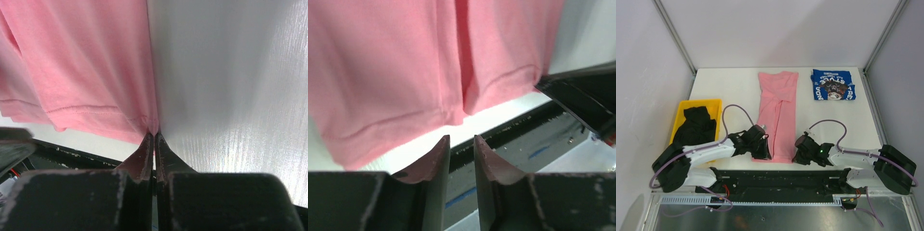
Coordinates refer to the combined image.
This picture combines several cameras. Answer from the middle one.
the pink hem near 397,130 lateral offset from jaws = Left by 4.8 cm
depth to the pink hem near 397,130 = 14.8 cm
